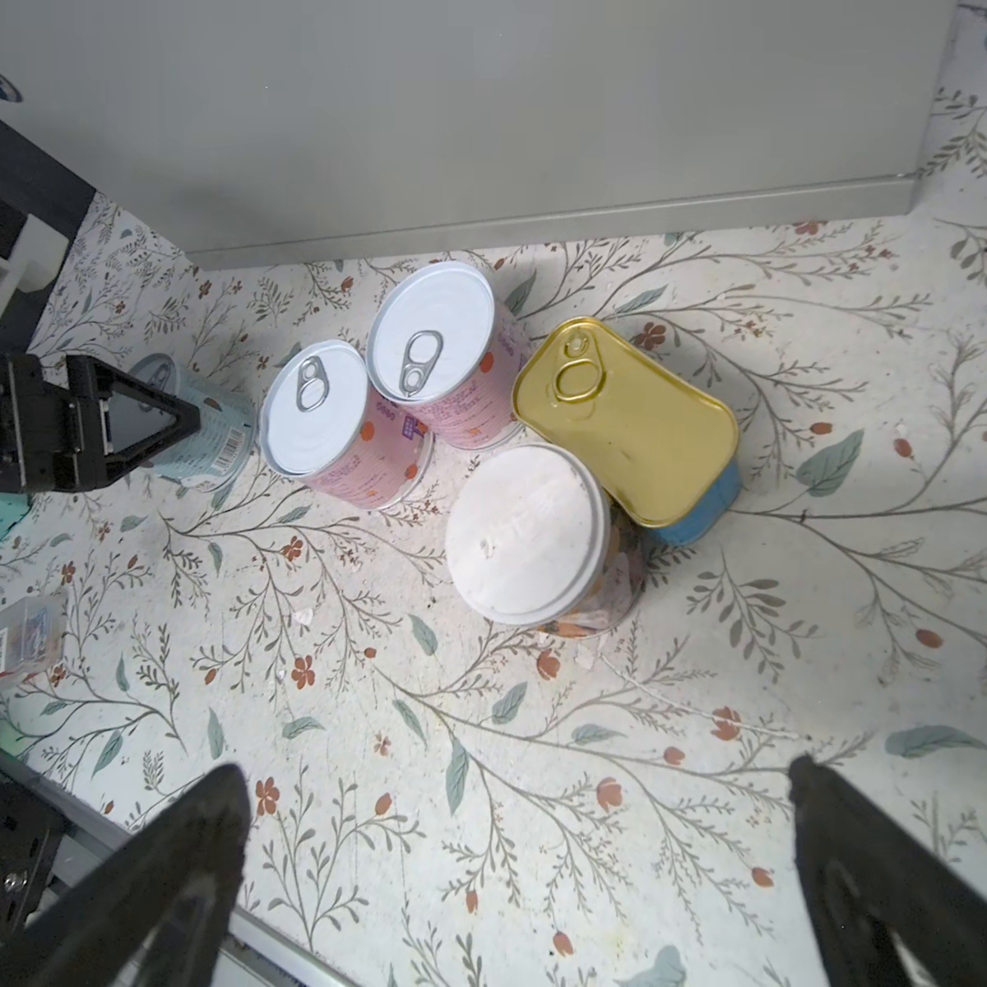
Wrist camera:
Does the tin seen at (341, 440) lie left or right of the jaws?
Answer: left
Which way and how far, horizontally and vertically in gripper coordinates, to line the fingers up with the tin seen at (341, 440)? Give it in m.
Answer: left 0.088 meters, down 0.021 meters
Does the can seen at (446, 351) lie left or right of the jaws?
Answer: left
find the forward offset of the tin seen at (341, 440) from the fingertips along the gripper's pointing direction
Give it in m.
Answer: 0.197 meters
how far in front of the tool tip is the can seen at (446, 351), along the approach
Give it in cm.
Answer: 20.5 centimeters
